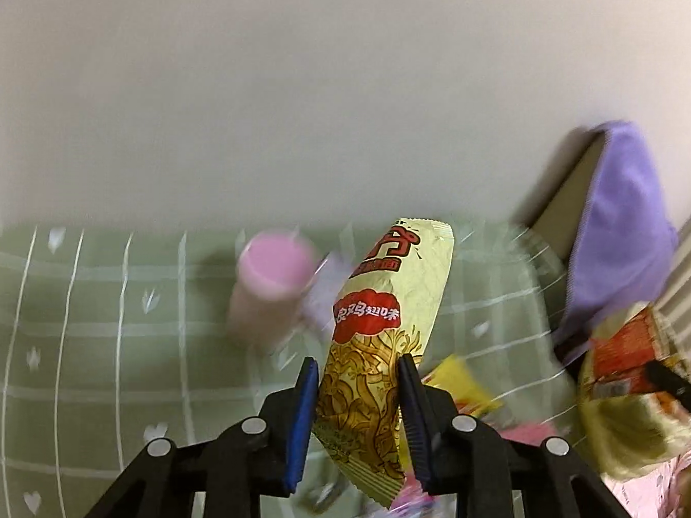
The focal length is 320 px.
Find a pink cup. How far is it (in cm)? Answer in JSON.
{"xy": [276, 265], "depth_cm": 19.2}
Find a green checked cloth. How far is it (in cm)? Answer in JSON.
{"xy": [94, 346], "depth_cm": 16.0}
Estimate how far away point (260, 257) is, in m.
0.190
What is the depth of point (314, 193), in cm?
26.2
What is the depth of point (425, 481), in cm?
6.6
